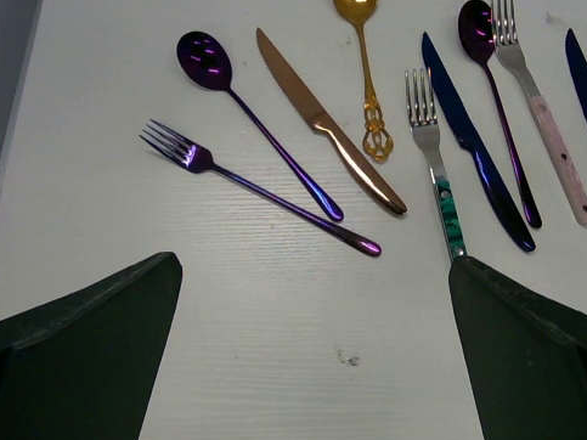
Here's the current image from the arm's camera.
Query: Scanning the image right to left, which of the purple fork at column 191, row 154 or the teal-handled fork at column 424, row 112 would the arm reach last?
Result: The purple fork.
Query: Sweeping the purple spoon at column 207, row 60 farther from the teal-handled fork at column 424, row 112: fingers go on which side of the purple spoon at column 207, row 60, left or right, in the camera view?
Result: Right.
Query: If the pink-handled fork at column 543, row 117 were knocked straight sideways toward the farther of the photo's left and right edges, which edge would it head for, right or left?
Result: Left.
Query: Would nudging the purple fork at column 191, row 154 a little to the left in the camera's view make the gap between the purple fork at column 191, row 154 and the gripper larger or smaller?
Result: Larger.
